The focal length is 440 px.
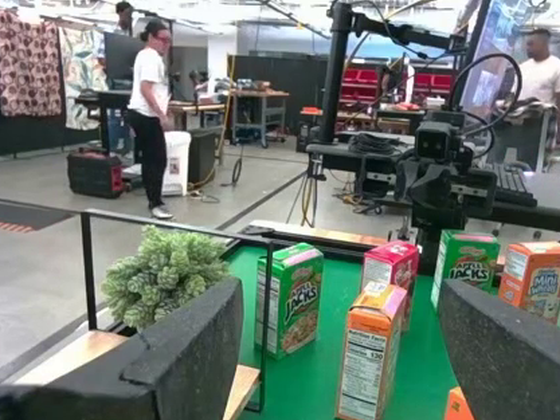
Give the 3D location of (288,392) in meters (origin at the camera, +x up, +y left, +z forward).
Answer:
(-0.193, -0.009, 0.454)

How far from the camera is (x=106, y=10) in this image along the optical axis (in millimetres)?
5495

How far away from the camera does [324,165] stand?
130.1 cm

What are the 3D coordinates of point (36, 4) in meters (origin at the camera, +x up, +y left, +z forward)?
(2.496, 2.946, 5.474)

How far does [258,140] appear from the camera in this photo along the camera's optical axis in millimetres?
5890

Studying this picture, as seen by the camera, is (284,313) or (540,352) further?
(284,313)

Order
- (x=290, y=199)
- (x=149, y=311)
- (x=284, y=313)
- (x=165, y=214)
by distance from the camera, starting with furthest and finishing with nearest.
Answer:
(x=290, y=199) > (x=165, y=214) > (x=284, y=313) > (x=149, y=311)

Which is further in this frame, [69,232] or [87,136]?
[87,136]

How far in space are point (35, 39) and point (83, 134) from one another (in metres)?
1.28

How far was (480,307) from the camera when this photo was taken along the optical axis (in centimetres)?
8.4

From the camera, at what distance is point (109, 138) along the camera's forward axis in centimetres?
449.6

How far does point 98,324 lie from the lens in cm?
47.8

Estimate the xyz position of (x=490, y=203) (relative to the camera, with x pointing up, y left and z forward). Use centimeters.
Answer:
(0.9, -28.3, 56.7)

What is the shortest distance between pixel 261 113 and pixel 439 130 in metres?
5.22

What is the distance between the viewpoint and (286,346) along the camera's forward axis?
1.675 ft

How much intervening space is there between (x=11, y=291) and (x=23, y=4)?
455.6 centimetres

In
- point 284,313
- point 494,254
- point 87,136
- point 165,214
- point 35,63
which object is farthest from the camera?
point 87,136

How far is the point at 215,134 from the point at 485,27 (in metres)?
4.08

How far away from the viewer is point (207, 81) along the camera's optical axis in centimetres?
544.2

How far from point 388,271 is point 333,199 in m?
3.90

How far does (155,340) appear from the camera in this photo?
72 mm

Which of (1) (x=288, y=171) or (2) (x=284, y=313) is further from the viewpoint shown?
(1) (x=288, y=171)

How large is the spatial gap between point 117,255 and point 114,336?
260.9 centimetres
